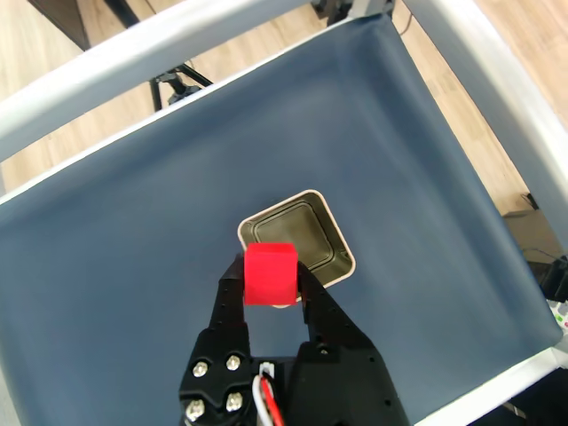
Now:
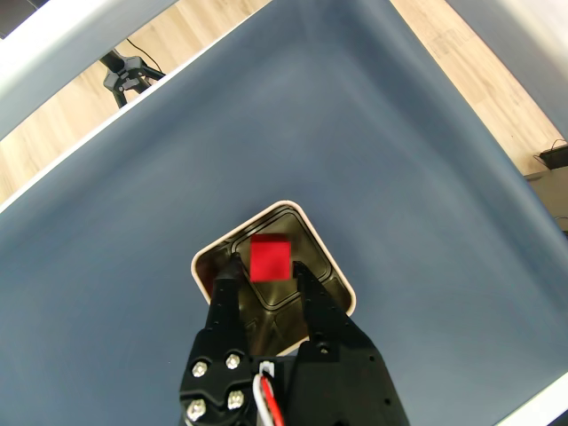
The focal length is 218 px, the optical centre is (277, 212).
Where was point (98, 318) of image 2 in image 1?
[133, 260]
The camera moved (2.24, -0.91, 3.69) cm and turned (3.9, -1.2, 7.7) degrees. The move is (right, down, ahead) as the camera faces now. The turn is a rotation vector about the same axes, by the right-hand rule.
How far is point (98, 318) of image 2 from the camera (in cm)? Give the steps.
Match in image 1: (133, 260)
Lens distortion: small
With the camera's turn undone = (133, 260) rotated by (-3.9, 1.2, -7.7) degrees = (145, 294)
Disparity in x = 145 − 98 = 47 px
Pixels from centre = 145 − 277 = -132 px
Depth = (focal length × move right − pixels from centre × move ahead) ÷ disparity = (218 × 2.24 − (-132) × 3.69) ÷ 47 = (488.32 − (-487.08)) ÷ 47 = 975.4 ÷ 47 = 20.8 cm
